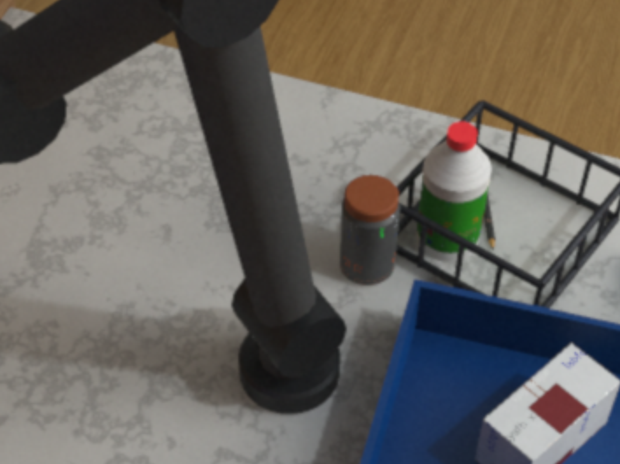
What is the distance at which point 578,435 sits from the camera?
3.884 feet

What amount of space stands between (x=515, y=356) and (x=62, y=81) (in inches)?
23.45

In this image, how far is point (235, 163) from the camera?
0.96 metres

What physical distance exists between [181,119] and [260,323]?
0.42 metres

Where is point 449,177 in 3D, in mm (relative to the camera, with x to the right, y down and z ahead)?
(142, -55, 1281)

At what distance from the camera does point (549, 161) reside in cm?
141.0

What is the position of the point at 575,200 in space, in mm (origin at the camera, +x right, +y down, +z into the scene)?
(299, -35, 1419)

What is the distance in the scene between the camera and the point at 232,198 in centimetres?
100.8

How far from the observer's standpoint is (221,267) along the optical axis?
1.36 metres

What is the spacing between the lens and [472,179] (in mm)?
1281

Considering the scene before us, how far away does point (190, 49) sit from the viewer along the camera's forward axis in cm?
87.2

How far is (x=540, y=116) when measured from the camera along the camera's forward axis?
2.41m

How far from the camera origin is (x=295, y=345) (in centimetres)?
115.7

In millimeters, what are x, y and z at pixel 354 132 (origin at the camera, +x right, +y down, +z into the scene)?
(53, -118, 1498)
